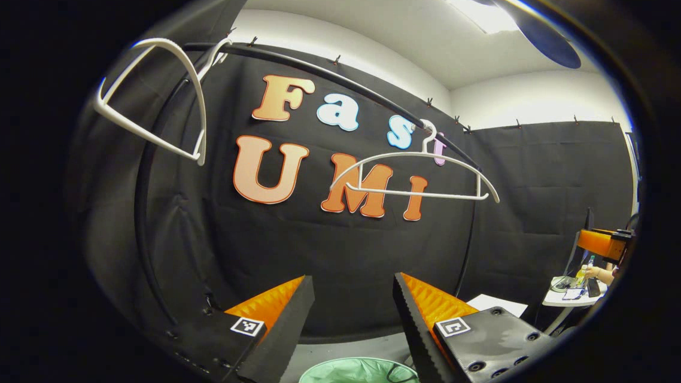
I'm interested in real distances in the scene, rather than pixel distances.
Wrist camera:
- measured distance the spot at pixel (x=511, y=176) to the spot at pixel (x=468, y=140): 21 inches
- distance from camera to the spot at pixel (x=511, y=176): 38 inches
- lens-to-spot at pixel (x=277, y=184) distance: 31 inches
